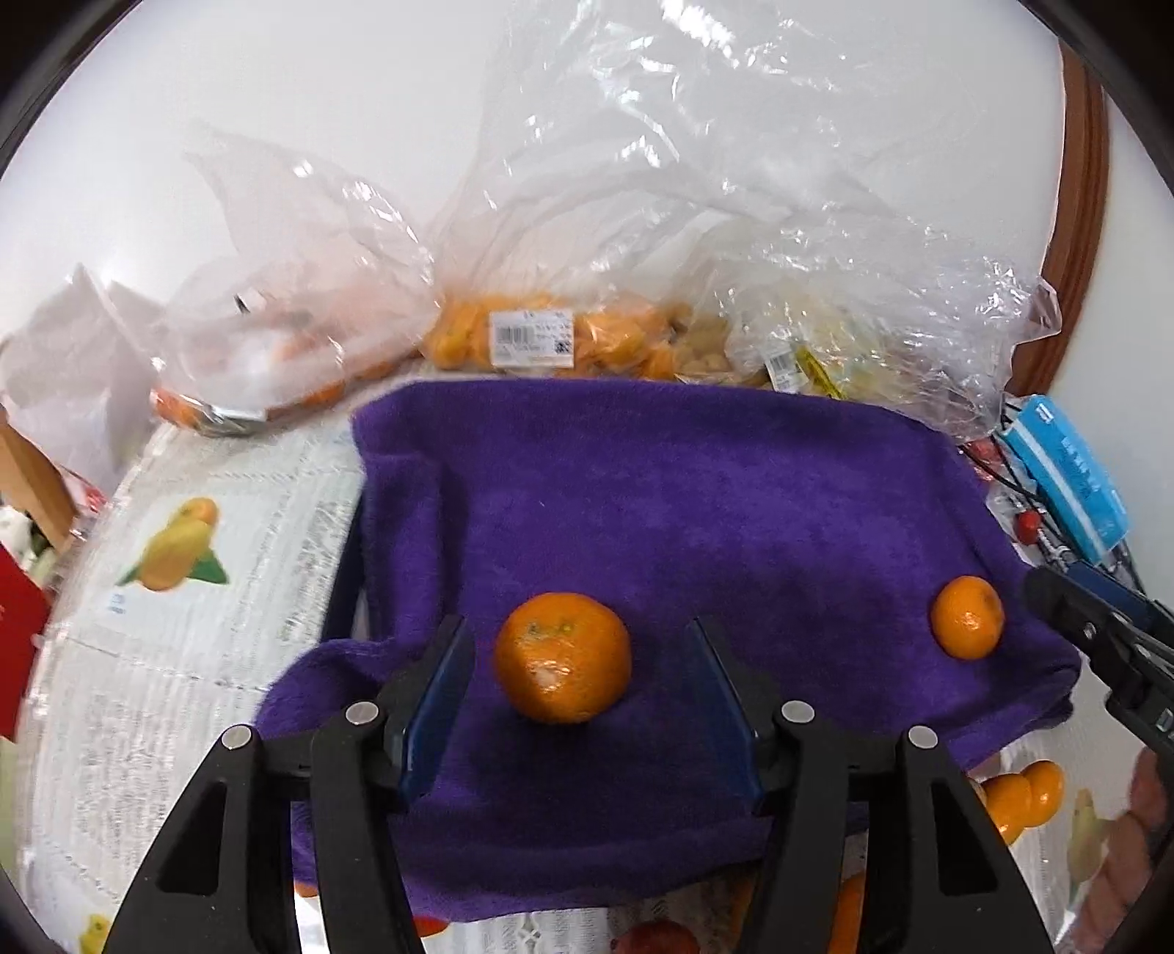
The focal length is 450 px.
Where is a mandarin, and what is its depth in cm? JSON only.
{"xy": [562, 666], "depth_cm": 12.3}
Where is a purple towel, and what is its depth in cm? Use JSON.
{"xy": [660, 499], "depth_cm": 21.2}
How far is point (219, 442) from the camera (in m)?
0.23
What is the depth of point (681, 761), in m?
0.13
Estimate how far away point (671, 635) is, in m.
0.16
